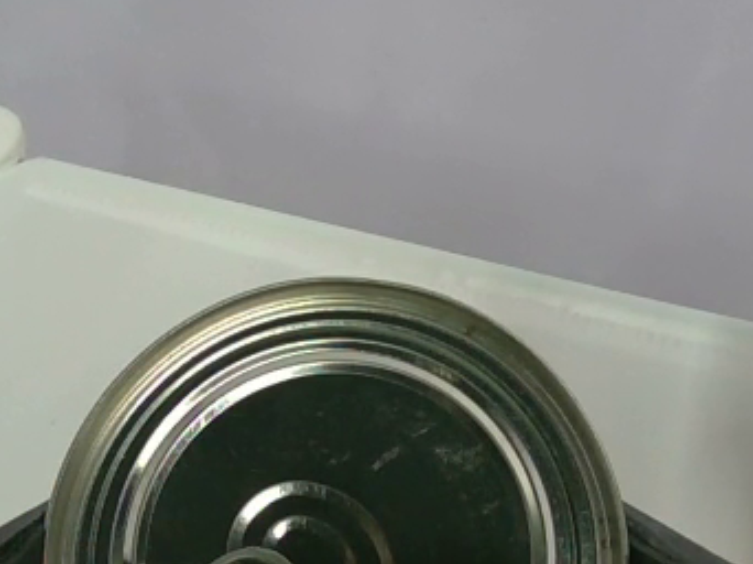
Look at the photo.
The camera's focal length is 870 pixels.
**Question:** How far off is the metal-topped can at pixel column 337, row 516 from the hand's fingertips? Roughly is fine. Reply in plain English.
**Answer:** Measured at the fingertips, my distance to the metal-topped can at pixel column 337, row 516 is 4 centimeters.

